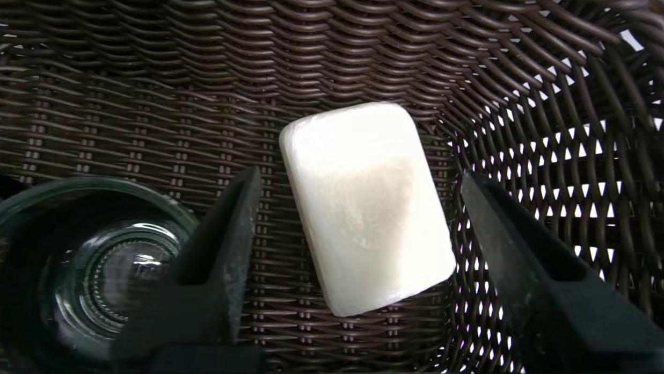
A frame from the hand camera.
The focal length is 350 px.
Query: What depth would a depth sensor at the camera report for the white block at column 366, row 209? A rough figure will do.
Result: 16 cm
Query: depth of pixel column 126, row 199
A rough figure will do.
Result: 12 cm
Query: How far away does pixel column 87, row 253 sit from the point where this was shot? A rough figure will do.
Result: 14 cm
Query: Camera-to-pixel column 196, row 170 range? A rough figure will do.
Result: 17 cm
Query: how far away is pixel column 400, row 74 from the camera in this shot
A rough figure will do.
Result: 16 cm
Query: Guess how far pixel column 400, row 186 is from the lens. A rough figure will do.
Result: 16 cm
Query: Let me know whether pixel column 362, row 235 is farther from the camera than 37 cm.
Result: nope
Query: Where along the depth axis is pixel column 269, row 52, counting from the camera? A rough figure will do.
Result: 15 cm
